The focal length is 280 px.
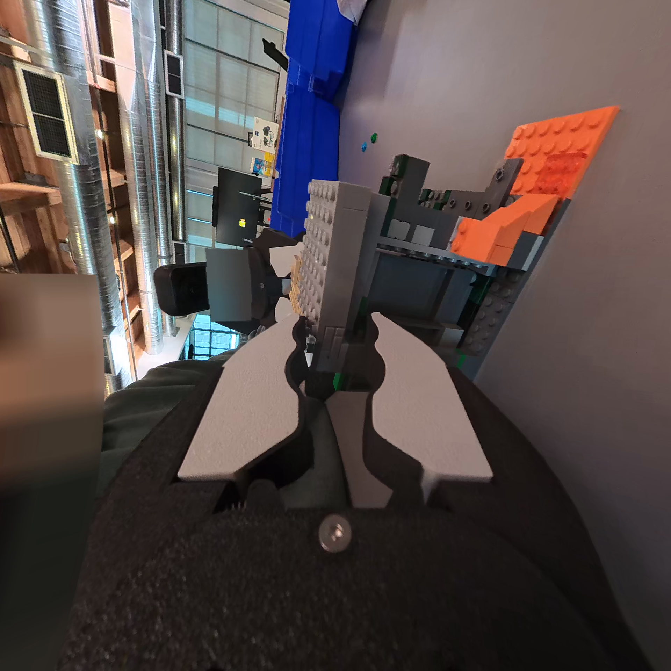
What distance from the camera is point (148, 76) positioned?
471.4cm

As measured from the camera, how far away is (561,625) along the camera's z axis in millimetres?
40

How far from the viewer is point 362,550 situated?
47 millimetres

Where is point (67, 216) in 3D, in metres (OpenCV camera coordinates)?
(-2.928, -1.305, 3.077)

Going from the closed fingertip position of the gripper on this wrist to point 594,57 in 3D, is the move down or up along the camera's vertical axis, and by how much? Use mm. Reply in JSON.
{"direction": "up", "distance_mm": 107}

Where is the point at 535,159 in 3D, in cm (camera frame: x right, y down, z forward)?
(9.5, -8.3, 13.4)

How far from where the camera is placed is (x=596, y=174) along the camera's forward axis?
0.368 ft

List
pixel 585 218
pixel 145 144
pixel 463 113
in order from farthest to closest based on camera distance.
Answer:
1. pixel 145 144
2. pixel 463 113
3. pixel 585 218

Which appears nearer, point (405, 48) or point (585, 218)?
point (585, 218)

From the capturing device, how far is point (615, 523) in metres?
0.10

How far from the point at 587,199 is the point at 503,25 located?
0.14 m

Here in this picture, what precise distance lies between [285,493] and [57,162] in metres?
4.14

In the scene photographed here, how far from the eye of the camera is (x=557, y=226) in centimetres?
12.4

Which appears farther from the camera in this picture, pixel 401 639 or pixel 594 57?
pixel 594 57

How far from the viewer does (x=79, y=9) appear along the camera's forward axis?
2.59 m

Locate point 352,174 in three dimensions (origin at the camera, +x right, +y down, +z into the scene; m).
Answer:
(0.025, -0.245, 0.429)

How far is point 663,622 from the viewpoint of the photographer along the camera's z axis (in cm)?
8.3

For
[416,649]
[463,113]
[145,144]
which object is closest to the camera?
[416,649]

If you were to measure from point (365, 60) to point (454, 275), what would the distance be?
0.47 metres

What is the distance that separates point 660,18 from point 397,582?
0.19m

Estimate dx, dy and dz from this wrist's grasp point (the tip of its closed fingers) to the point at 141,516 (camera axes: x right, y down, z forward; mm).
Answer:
(-38, 44, -89)

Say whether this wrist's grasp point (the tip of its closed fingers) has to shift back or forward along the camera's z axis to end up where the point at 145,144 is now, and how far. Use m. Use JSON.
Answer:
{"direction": "forward", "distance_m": 4.616}

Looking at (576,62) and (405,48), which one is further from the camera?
(405,48)

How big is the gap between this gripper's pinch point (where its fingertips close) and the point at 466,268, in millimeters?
72

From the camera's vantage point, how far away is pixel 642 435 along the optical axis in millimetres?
92

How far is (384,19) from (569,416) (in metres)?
0.50

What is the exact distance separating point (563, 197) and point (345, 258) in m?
0.10
